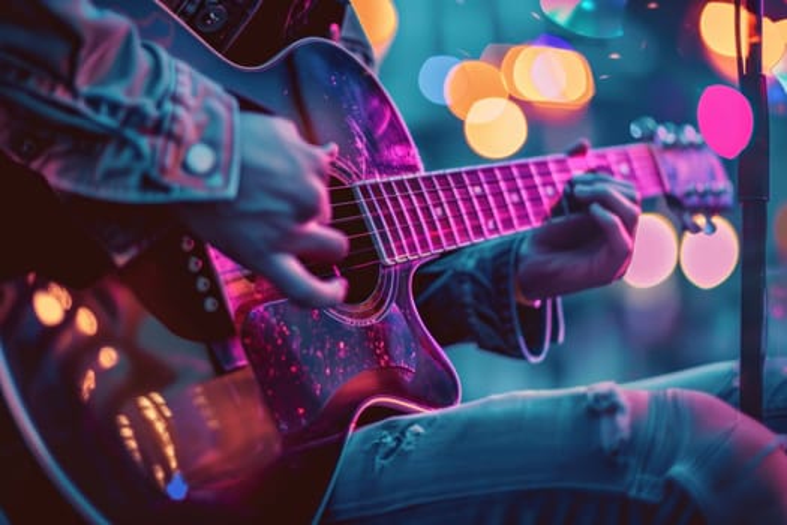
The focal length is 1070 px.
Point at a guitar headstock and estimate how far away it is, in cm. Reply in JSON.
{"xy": [687, 171], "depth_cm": 105.8}
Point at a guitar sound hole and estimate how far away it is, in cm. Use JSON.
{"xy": [359, 246], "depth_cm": 76.5}
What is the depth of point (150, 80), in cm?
62.3
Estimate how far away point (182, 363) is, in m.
0.675
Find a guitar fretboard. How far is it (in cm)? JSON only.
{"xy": [484, 198], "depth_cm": 86.7}
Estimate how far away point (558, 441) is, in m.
0.742
